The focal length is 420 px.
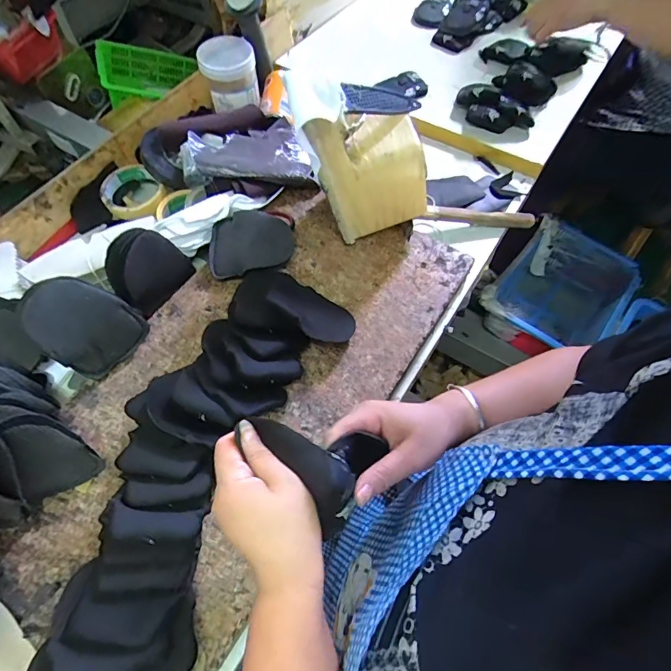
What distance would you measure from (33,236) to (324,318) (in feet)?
1.381

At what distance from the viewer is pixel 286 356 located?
453 millimetres

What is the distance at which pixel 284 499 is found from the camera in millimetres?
284

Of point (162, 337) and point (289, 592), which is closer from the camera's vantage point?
point (289, 592)

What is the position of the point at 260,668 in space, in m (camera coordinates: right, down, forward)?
(-0.045, 0.200, 0.254)

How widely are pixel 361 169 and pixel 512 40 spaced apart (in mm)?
551

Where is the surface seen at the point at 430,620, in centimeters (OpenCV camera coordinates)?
(5.0, 15.1, 22.5)

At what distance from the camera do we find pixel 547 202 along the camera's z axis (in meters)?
1.107

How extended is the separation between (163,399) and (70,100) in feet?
6.142

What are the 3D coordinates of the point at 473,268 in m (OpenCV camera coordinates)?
(0.198, -0.096, 0.605)

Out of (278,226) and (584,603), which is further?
(278,226)

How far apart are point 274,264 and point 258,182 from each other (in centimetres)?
13.3

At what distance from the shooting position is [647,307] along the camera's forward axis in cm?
100.6

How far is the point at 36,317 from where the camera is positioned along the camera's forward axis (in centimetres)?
41.5

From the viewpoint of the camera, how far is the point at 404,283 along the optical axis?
54.1 centimetres

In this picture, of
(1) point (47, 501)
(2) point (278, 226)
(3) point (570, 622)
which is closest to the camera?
(3) point (570, 622)

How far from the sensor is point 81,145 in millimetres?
1542

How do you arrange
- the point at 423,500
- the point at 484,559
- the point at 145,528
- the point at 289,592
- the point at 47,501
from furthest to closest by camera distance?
the point at 47,501 > the point at 145,528 > the point at 423,500 > the point at 289,592 > the point at 484,559

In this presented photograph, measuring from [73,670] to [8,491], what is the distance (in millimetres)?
142

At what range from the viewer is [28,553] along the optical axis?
0.395m

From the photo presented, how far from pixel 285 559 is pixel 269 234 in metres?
0.394

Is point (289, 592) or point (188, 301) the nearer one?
point (289, 592)

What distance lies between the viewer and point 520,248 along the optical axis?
1.153m
